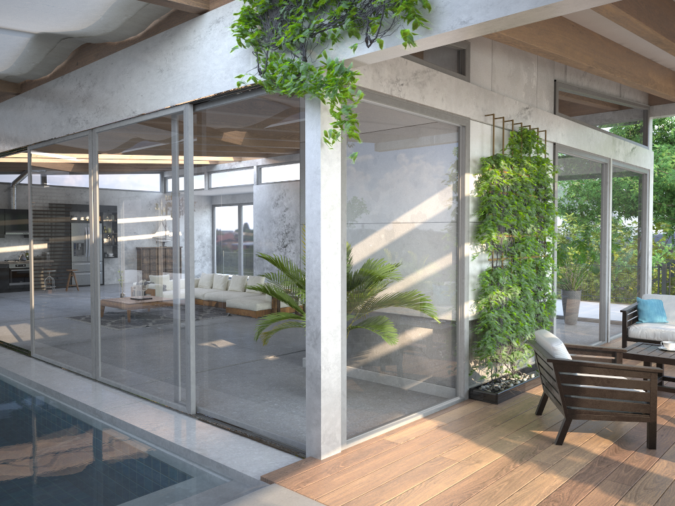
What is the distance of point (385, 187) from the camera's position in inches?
182

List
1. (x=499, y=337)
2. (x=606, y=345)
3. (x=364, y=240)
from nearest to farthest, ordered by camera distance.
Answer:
1. (x=364, y=240)
2. (x=499, y=337)
3. (x=606, y=345)

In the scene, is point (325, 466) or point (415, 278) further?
point (415, 278)

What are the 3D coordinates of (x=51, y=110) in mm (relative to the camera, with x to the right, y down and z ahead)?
(-3405, -1701, 6966)

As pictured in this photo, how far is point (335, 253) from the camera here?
4.12 metres

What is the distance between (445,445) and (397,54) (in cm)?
280

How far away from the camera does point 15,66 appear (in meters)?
6.71

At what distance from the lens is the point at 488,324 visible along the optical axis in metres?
5.60

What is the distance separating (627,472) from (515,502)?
97cm

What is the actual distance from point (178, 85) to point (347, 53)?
1.97 meters

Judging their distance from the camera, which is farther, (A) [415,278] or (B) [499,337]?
(B) [499,337]

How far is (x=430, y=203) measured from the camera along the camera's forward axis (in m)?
5.09

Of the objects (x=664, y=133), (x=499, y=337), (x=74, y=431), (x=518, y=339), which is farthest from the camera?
(x=664, y=133)

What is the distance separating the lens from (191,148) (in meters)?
5.08

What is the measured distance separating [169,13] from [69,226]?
285 centimetres

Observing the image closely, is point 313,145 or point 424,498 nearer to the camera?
point 424,498

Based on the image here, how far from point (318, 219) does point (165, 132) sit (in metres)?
2.11

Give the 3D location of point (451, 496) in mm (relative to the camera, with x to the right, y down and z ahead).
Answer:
(684, 1456, 3495)

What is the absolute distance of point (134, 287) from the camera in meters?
5.77

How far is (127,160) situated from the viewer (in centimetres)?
580

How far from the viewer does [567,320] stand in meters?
7.43

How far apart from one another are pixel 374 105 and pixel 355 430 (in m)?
2.48

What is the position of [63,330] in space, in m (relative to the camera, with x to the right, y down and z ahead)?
(-3.24, 0.92, 6.93)
